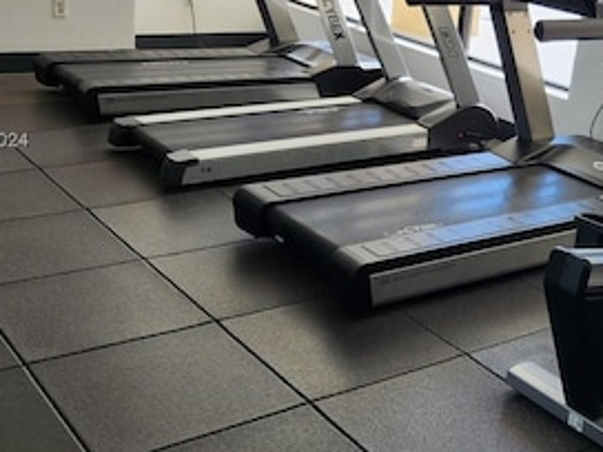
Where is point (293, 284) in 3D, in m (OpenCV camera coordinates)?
(-0.02, 0.23, 3.68)

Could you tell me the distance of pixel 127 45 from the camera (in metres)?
6.93

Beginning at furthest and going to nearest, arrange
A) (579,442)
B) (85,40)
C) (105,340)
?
(85,40) > (105,340) > (579,442)

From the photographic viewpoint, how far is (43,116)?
573 centimetres

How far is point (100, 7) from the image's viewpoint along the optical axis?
675 centimetres

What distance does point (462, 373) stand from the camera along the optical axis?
3.07 meters

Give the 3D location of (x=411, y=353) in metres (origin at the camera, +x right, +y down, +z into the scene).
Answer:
(0.38, 0.44, 3.19)

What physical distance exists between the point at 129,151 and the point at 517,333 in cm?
260

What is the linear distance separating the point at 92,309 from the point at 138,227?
0.79 m

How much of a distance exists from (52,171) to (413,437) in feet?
8.97

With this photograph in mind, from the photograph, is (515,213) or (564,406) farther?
(515,213)

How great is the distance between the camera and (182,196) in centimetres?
457

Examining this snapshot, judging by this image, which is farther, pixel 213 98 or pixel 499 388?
pixel 213 98

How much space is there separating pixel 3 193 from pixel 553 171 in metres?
2.59

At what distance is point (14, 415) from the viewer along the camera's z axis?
2835 mm

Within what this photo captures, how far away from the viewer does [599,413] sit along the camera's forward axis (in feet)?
8.78

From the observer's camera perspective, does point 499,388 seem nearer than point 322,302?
Yes

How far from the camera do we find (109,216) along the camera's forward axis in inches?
169

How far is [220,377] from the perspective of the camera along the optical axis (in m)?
3.03

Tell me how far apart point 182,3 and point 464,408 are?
5.46 meters

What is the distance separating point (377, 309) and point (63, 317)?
1.09 meters

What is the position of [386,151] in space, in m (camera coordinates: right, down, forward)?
(0.46, -0.40, 4.94)

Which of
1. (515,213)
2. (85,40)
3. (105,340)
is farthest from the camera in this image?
(85,40)
